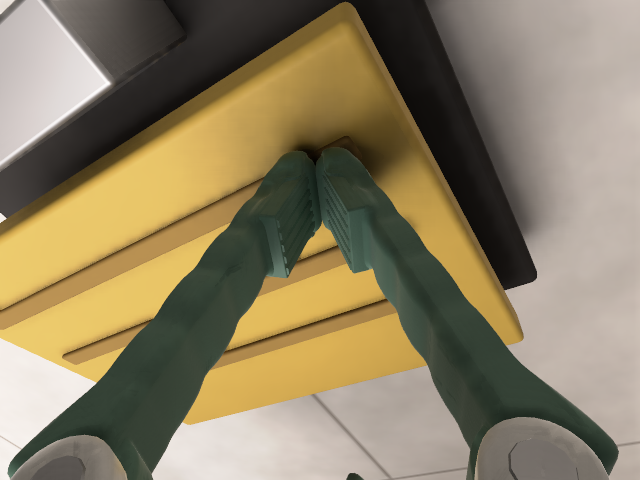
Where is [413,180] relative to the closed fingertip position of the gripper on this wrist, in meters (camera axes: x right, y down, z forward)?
(0.038, -0.003, 0.003)

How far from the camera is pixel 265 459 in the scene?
0.60 m

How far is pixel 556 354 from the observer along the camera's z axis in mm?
408

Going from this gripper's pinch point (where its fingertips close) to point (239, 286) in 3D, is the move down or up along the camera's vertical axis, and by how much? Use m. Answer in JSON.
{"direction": "down", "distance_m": 0.035}

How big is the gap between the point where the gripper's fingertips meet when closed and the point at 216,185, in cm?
4.3

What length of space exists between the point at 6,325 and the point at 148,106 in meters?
0.15

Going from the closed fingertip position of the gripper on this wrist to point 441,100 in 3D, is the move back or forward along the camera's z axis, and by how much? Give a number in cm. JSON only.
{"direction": "forward", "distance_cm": 6.0}

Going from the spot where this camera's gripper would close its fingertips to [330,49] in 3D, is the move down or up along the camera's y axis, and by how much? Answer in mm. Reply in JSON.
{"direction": "up", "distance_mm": 39}

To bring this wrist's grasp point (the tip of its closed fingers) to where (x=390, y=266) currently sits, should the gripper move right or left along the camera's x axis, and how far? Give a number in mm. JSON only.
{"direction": "right", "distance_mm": 19}

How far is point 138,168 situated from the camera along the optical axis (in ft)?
0.58

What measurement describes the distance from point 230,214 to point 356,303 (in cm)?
9.1

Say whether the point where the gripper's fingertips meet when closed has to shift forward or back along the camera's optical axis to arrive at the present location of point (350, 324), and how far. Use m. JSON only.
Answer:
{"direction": "forward", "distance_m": 0.075}

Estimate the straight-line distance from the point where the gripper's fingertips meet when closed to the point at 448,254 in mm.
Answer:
76

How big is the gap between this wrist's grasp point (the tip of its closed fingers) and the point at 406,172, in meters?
0.04

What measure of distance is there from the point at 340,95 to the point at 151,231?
108mm

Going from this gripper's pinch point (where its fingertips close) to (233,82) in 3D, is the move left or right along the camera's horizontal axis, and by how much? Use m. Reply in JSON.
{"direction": "left", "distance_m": 0.031}

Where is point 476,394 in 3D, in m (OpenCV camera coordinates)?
(0.029, 0.029, 0.082)

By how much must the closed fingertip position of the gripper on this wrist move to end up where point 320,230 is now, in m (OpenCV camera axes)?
(0.000, 0.017, 0.025)

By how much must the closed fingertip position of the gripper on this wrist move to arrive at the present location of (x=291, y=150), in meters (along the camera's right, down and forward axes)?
(-0.011, -0.013, -0.007)

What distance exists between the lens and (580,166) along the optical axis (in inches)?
11.77
